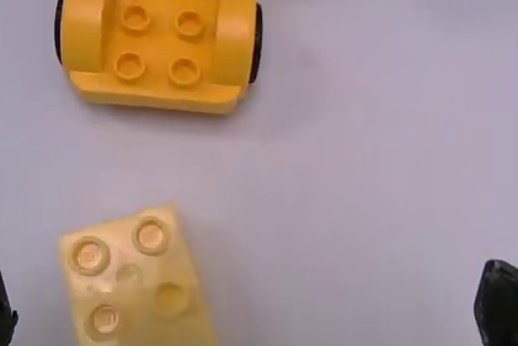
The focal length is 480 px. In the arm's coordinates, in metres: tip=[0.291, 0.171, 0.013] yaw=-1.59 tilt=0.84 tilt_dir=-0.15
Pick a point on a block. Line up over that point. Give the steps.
Block: at (139, 310)
Where the gripper would land: (219, 296)
Offset right in the picture ≈ -0.022 m
Offset up in the picture ≈ -0.003 m
Picture right, in the arm's axes = (cos(yaw), sin(yaw)) = (cos(-1.59), sin(-1.59)) = (-0.019, -1.000)
Picture up, in the arm's axes = (-sin(yaw), cos(yaw)) = (1.000, -0.019)
Move = offset right × picture right + offset up × picture up = -0.022 × (-0.019, -1.000) + (-0.003) × (1.000, -0.019) = (-0.003, 0.022) m
Target = tip + move = (0.291, 0.171) + (-0.003, 0.022) = (0.288, 0.193) m
Distance to move = √((-0.003)² + 0.022²) = 0.022 m
Lined up before the move (within 0.02 m)? 0.022 ≥ 0.02, so no
